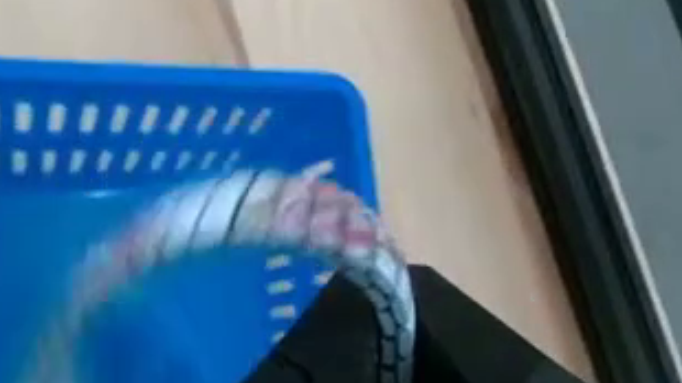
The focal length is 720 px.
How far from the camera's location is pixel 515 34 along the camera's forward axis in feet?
0.85

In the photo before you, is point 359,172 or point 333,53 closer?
point 359,172

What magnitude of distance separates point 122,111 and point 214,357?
7.6 centimetres

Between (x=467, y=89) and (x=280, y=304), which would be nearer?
(x=280, y=304)

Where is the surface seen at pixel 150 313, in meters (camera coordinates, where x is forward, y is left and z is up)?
(0.197, 0.053, -0.034)

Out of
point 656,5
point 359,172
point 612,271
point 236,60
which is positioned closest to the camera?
point 359,172

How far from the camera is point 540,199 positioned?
0.27 m

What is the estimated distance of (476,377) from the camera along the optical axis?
0.07 meters

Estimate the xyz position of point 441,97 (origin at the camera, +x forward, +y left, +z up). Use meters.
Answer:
(0.259, -0.036, 0.034)

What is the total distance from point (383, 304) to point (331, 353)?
1.5 cm

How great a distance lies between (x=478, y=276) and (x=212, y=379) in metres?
0.10

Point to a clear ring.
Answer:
(234, 203)

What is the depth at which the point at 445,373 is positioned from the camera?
0.251ft

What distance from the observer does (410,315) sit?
0.09m

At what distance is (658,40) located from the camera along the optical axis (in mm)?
1631

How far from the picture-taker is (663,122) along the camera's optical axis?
157.5cm

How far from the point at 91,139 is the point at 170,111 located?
0.073ft

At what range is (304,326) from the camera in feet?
0.27
